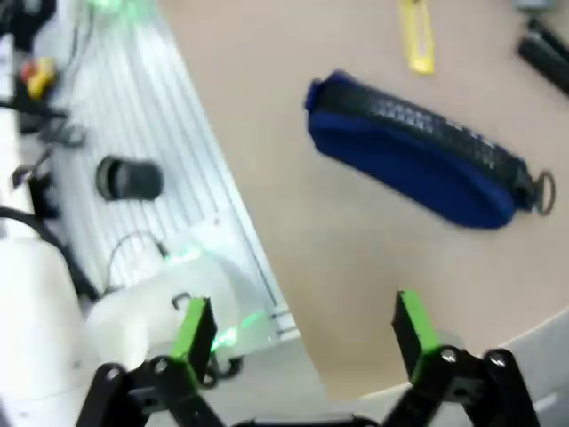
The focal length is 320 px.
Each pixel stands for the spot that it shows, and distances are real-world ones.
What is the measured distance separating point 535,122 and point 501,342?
0.25 m

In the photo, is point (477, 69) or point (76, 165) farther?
point (76, 165)

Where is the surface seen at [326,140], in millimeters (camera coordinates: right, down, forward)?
(41, -76, 303)

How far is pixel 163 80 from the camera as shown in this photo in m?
0.55

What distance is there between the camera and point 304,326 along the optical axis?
35.1 centimetres

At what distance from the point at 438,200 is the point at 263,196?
18.4cm

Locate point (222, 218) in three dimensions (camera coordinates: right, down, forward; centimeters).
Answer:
(-10.1, -0.4, 52.2)

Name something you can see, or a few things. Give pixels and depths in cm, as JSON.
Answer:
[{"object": "navy case", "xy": [428, 161], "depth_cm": 25.6}]

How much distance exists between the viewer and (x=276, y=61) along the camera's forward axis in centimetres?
34.7

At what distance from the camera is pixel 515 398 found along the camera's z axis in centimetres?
6.6

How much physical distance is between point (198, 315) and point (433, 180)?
0.23 meters

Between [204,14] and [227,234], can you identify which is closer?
[204,14]

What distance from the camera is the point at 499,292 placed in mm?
288

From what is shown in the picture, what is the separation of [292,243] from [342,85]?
17.3 centimetres

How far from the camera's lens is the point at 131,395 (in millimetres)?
85

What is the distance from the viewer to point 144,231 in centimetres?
57.2

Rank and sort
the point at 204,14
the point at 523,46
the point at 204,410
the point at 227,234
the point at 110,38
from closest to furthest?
the point at 204,410 → the point at 523,46 → the point at 204,14 → the point at 227,234 → the point at 110,38

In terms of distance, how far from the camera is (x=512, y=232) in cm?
28.1
